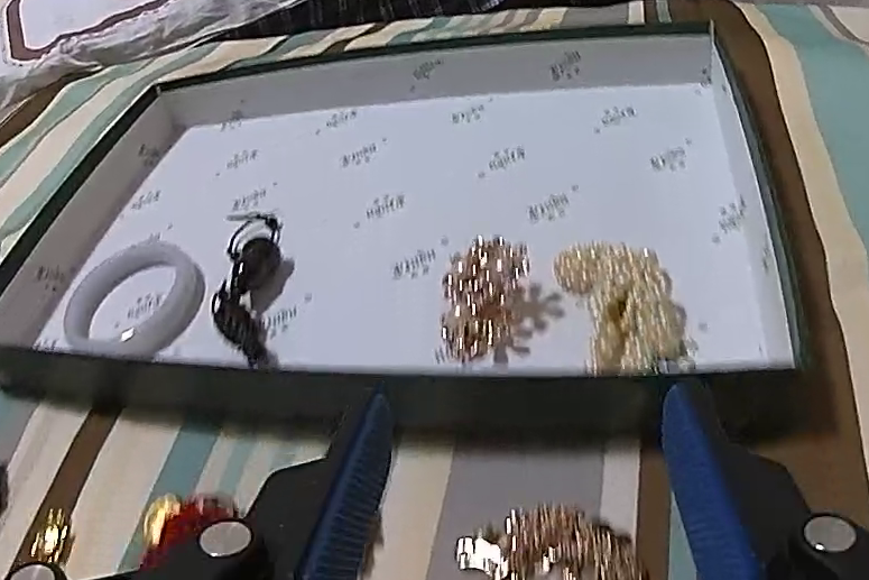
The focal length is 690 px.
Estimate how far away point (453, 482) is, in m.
0.196
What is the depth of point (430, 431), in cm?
20.5
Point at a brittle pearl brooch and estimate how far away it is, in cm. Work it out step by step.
Position in the image: (484, 279)
Edges: (443, 292), (516, 308)
Size in the image = √((516 - 443)² + (308 - 292)²) = 75 px
Physical size ≈ 2.7 cm
Distance from the camera = focal length · physical size / size in the image = 690 · 2.7 / 75 = 24.8 cm
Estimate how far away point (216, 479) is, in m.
0.204
